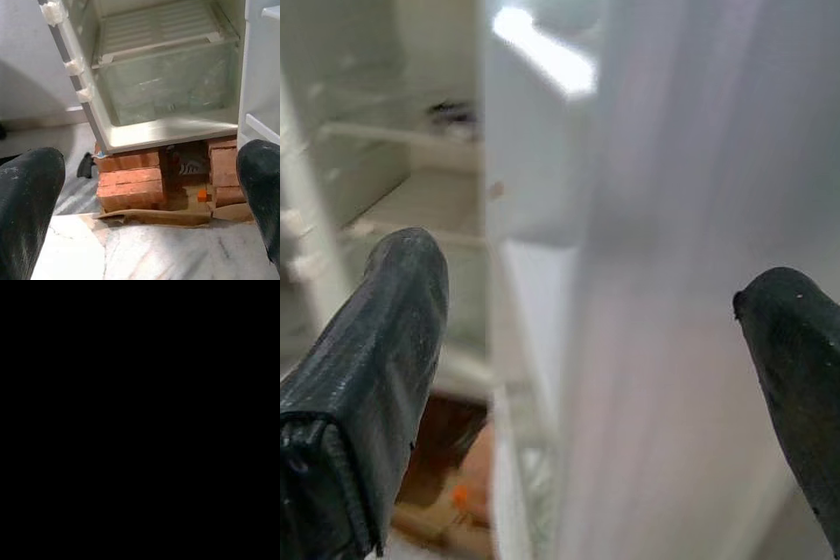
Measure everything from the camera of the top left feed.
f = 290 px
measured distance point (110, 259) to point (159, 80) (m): 0.539
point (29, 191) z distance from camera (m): 0.070
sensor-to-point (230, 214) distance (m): 0.813
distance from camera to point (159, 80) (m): 0.787
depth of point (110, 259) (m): 0.835
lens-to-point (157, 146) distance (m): 0.825
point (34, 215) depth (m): 0.073
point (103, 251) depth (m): 0.860
